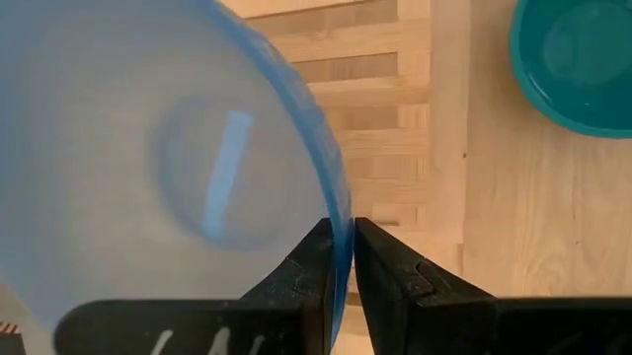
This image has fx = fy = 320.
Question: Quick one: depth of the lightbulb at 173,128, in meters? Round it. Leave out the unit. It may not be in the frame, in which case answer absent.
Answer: absent

Question: What distance separates the surface at 350,24 from the light blue bowl at 149,168, in meters? Round it. Leave out the unit. It may not be in the frame, in which case answer absent.
Answer: 0.13

Question: Between the surface at 378,145 and the surface at 136,273, how far is it, in meters? Round it. Leave out the unit.
Answer: 0.14

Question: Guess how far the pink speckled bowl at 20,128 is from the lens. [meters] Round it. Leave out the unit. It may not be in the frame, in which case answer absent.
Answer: absent

